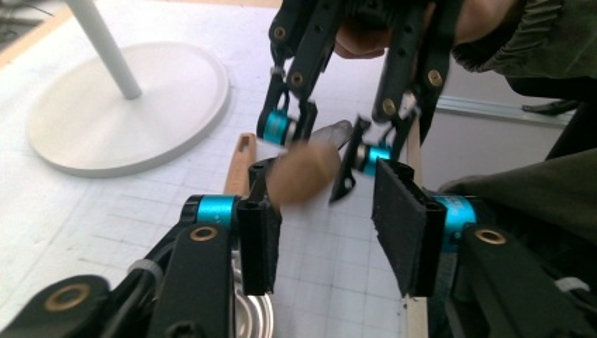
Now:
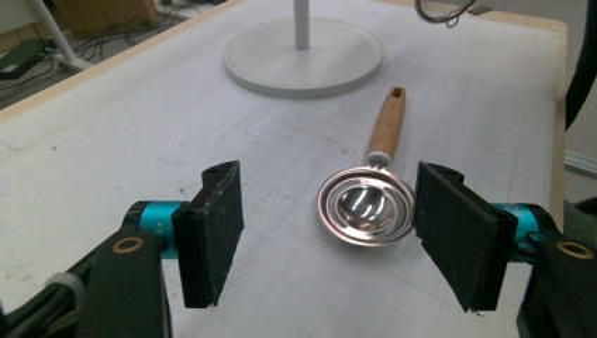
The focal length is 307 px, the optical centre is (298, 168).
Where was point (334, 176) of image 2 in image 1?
hidden
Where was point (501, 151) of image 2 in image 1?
[361, 191]
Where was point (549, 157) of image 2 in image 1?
hidden
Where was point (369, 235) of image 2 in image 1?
out of view
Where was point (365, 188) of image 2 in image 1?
hidden
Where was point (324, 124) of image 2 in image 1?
[167, 206]
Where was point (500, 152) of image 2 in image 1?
[360, 193]
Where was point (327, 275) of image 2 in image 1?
out of view
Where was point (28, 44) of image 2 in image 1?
out of view
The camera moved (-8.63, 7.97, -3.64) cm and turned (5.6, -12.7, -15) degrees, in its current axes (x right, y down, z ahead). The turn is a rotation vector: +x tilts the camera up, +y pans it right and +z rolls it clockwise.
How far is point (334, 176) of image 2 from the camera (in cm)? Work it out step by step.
In image 1: hidden, so can't triangulate
Depth ≈ 24.4 cm
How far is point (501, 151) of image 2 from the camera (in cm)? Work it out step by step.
In image 1: (361, 191)
Lens distortion: small
Without the rotation = (361, 191) rotated by (-5.6, 12.7, 15) degrees = (424, 250)
Shift in y = 250 - 151 = 99 px
Pixels from centre = 250 - 168 = 82 px
Depth = (focal length × move down - pixels from centre × move ahead) / shift = (307 × 7.97 - 82 × (-3.64)) / 99 = (2446.79 - (-298.48)) / 99 = 2745.27 / 99 = 27.7 cm
